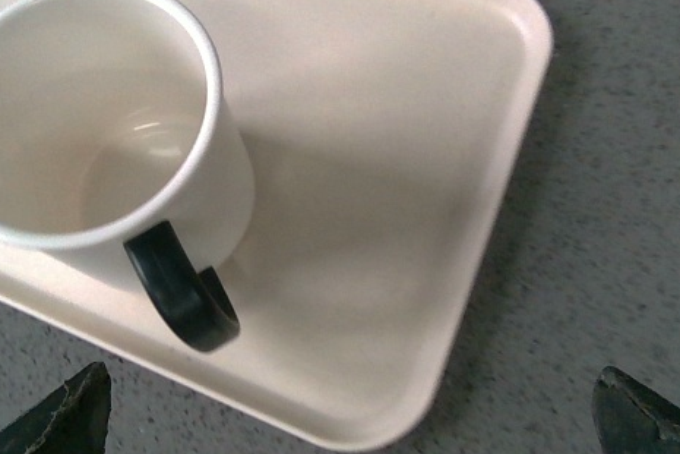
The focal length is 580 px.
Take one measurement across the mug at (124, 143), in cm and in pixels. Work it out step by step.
Real size ≈ 8.4 cm
Edge pixels: (61, 258), (194, 17)
Size in the image = √((194 - 61)² + (258 - 17)²) = 275 px
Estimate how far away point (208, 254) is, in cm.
21.5
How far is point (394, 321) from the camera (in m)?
0.236
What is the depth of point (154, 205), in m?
0.168
